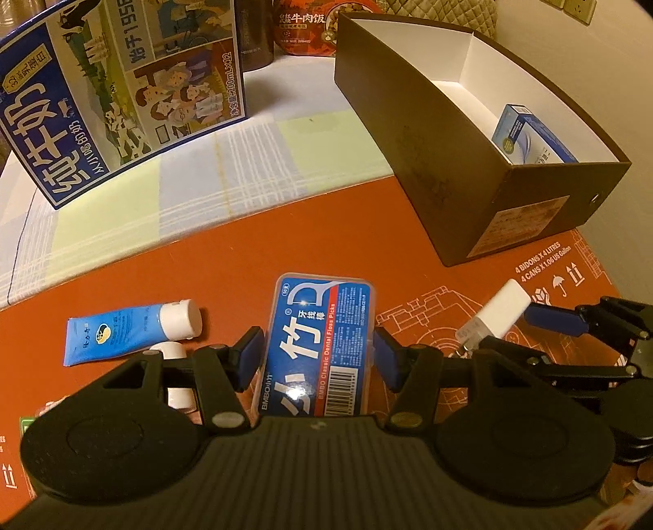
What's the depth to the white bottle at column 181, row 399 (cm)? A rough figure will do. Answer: About 16cm
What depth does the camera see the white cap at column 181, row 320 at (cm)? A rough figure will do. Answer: About 19cm
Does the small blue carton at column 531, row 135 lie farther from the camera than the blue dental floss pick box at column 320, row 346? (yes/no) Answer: Yes
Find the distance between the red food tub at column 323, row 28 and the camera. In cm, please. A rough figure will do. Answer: About 43cm
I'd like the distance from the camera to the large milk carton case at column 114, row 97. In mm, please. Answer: About 225mm
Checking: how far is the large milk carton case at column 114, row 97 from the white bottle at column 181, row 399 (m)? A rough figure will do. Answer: About 0.29m
